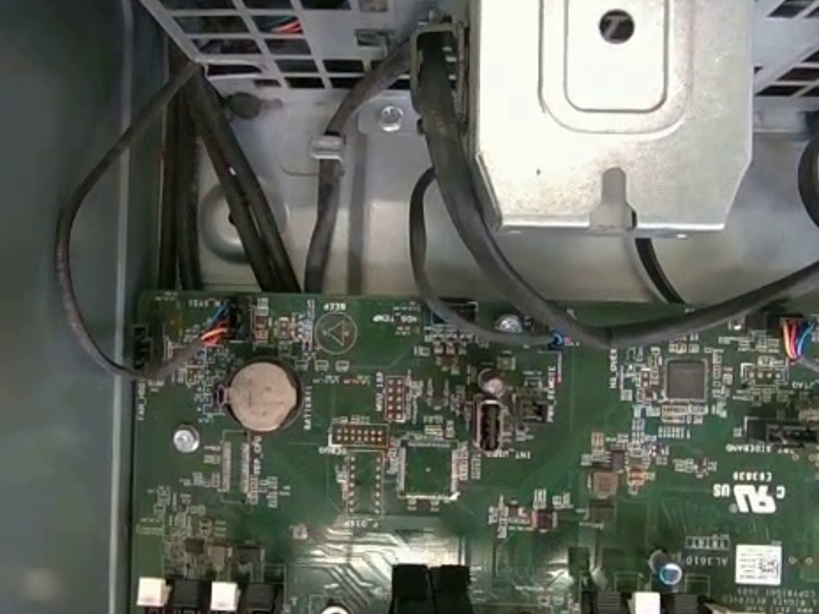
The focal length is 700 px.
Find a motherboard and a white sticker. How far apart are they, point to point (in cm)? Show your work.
Motherboard: pixel (706, 503), depth ≈ 20.2 cm
White sticker: pixel (758, 560), depth ≈ 20.1 cm
Gap in the image plane ≈ 2.2 cm
Depth gap = 20.2 − 20.1 = 0.1 cm
Straight-line distance = √(gap in the image plane² + depth gap²) = √(2.2² + 0.1²) = 2.2 cm
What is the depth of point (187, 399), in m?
0.209
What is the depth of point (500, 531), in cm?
20.4
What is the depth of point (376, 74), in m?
0.189
